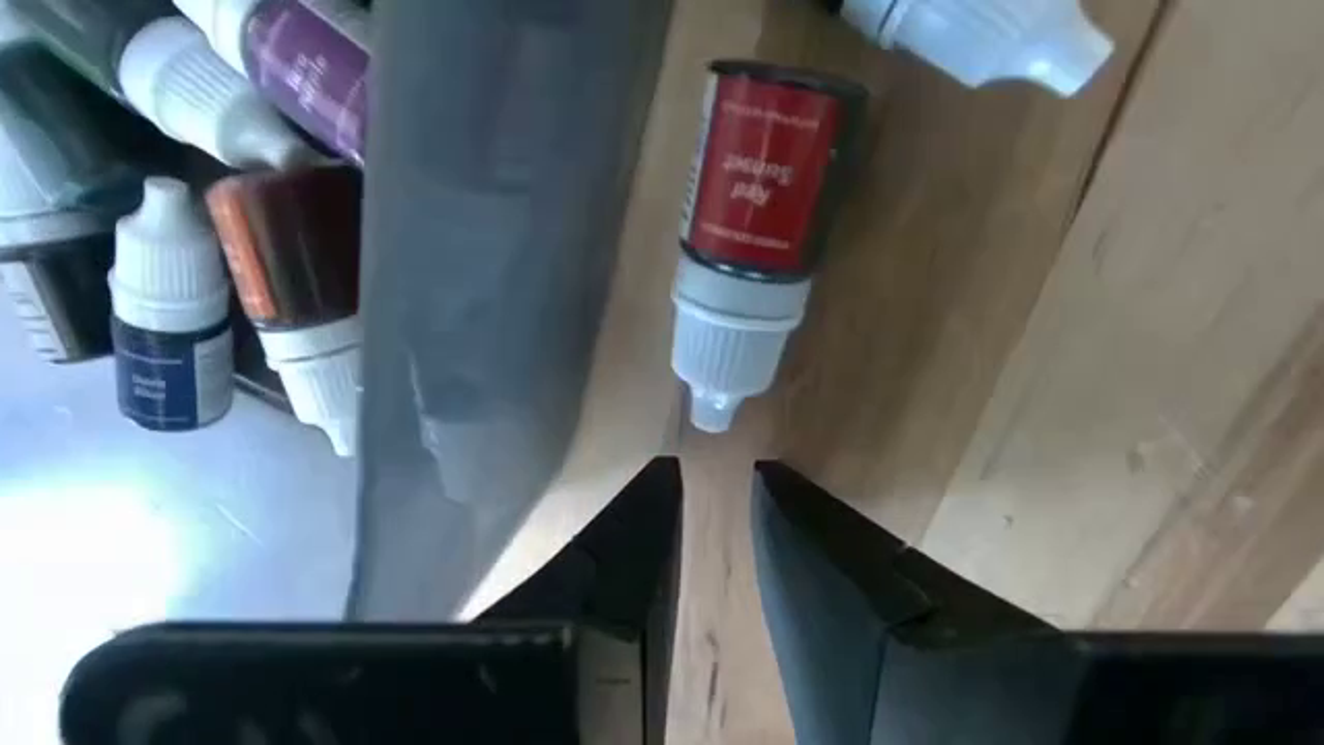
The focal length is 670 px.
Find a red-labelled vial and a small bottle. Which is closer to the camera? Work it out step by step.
Red-labelled vial: pixel (783, 112), depth ~ 7.2 cm
Small bottle: pixel (168, 276), depth ~ 11.7 cm
Compare the depths: 7.2 < 11.7
Answer: red-labelled vial
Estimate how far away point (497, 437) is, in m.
0.125
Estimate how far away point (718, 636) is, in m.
0.126
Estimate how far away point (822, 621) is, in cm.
7.5
